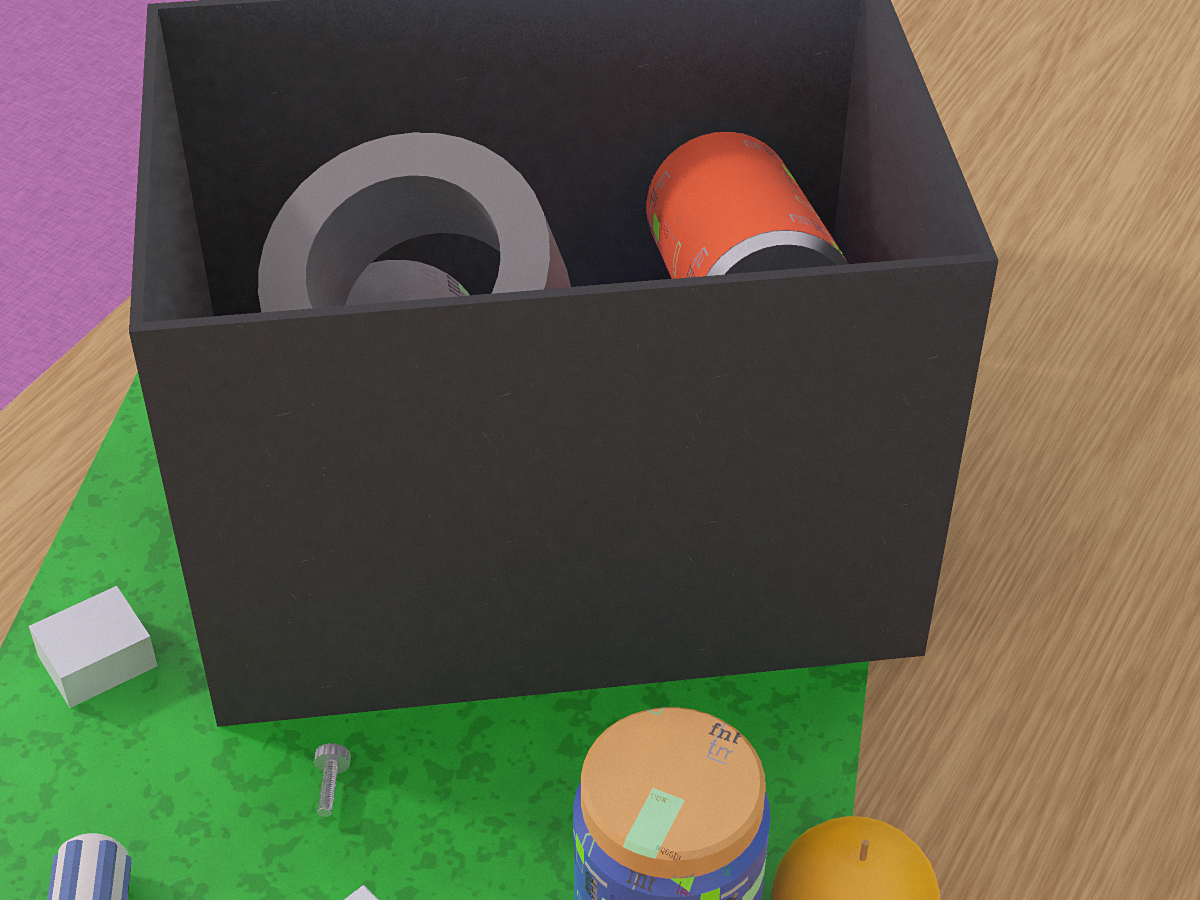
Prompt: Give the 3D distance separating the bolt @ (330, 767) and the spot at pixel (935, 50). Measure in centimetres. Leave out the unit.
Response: 60.2

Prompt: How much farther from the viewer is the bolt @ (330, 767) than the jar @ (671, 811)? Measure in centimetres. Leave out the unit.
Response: 12.9

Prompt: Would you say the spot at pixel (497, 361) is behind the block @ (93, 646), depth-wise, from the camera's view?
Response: No.

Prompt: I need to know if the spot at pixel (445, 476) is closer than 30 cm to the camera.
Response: No.

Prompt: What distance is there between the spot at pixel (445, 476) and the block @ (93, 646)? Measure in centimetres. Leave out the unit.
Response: 19.3

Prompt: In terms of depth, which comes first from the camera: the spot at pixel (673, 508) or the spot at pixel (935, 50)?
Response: spot at pixel (673, 508)

